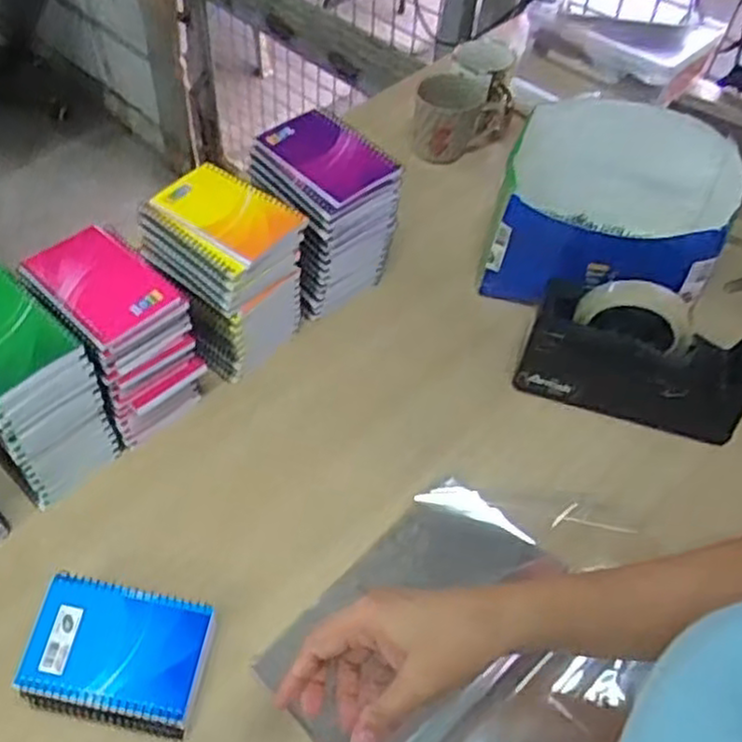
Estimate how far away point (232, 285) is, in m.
0.677
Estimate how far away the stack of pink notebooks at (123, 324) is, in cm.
69.9
